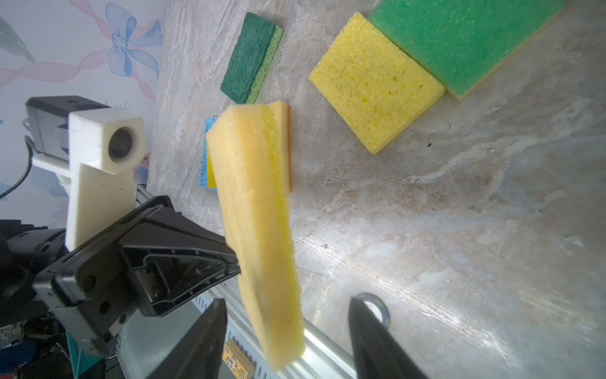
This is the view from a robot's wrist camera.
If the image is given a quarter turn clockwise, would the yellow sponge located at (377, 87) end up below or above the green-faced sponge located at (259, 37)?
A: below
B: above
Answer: A
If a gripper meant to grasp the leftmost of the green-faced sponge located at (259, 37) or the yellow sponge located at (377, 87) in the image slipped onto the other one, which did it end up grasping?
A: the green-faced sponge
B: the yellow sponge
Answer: B
